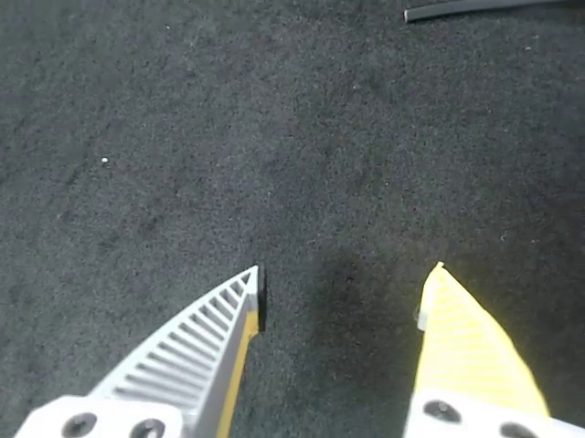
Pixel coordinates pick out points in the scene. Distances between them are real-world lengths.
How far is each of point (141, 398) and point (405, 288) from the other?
10.2cm

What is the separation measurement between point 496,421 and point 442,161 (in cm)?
10.6

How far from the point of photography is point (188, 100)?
0.171m

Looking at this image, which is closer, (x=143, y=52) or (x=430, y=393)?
(x=430, y=393)

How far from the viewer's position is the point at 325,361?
15.1cm

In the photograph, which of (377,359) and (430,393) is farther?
(377,359)

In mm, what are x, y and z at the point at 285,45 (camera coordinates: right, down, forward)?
(1, -69, 170)

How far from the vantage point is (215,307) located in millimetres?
107

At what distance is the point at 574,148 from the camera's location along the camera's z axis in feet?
0.507

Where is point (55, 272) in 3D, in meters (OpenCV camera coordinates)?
(-0.090, 0.023, 0.165)

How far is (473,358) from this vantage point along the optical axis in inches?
3.65

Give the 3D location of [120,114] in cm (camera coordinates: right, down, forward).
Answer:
(-6.7, -4.1, 17.3)

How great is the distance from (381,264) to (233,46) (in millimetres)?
107

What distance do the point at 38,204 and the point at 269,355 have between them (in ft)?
0.364

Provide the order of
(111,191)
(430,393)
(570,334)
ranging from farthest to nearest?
(111,191) > (570,334) > (430,393)

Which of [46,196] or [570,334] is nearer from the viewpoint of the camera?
[570,334]

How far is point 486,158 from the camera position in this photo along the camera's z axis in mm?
157

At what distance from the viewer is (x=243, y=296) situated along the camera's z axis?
0.366 feet

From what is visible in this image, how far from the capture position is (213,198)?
0.164m

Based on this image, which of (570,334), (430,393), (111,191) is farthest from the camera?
(111,191)

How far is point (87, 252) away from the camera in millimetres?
165

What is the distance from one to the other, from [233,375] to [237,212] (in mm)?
75

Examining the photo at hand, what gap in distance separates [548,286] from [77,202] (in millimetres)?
181
